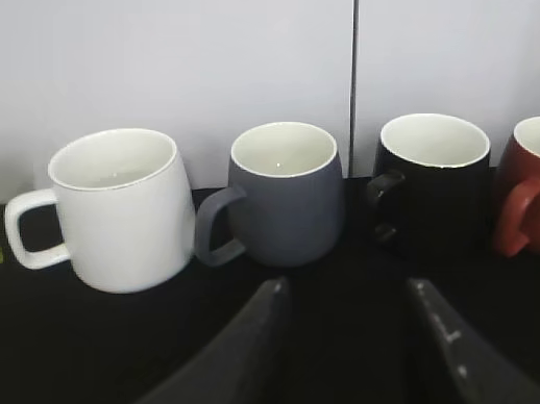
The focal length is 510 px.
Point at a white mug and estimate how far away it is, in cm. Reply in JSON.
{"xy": [121, 197], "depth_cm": 29.8}
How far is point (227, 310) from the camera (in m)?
0.315
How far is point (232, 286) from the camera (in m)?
0.332
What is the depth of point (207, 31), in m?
0.378
